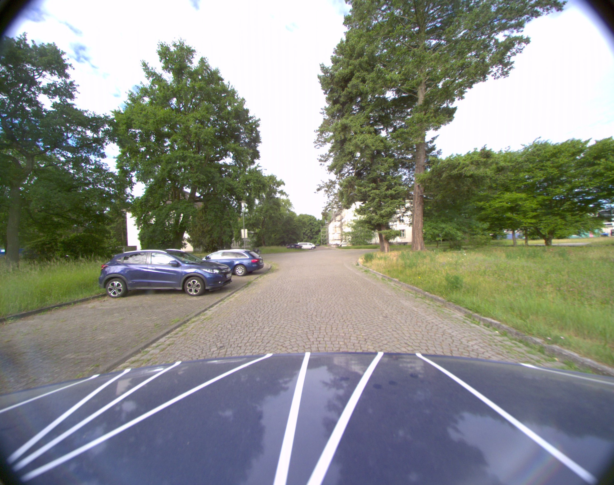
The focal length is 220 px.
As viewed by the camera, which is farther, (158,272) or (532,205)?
(532,205)

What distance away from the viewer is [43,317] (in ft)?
18.9

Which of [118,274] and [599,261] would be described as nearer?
[118,274]

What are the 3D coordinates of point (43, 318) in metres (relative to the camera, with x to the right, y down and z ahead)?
(-6.97, 1.94, 5.67)

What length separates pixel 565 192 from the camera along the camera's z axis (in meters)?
18.9

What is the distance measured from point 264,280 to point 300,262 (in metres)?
7.97

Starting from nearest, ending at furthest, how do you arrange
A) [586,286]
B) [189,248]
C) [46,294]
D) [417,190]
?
[586,286] < [46,294] < [417,190] < [189,248]

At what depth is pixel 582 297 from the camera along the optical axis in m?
4.93

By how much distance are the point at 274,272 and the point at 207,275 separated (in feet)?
23.1

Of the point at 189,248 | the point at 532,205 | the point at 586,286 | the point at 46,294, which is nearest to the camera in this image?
the point at 586,286

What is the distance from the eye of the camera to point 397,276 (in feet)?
29.1

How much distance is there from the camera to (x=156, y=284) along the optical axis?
23.1 ft

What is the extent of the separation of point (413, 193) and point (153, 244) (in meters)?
29.4

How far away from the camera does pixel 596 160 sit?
63.5ft

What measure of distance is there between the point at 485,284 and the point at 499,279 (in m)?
0.80

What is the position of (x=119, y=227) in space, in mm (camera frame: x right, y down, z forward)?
(-48417, -4319, 55169)

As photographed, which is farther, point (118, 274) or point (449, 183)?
point (449, 183)

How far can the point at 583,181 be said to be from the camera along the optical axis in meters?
18.2

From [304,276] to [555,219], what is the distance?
26.5 meters

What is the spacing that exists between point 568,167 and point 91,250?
48358mm

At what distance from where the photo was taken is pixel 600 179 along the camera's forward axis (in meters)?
18.0

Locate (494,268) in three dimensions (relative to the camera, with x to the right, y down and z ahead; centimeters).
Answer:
(659, 84, 765)

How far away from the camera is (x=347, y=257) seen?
75.0ft
